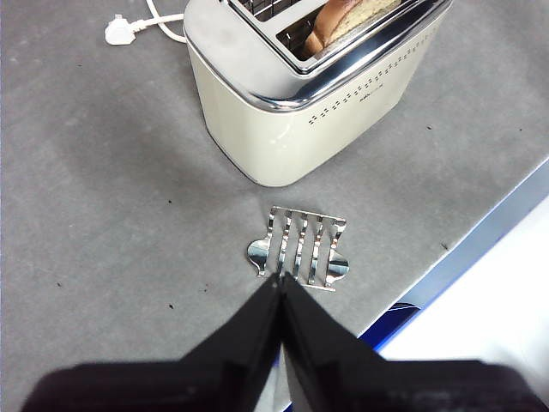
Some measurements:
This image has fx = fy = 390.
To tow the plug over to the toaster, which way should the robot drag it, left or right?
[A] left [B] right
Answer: [B] right
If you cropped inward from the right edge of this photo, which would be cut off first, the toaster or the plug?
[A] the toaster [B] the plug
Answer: [A] the toaster
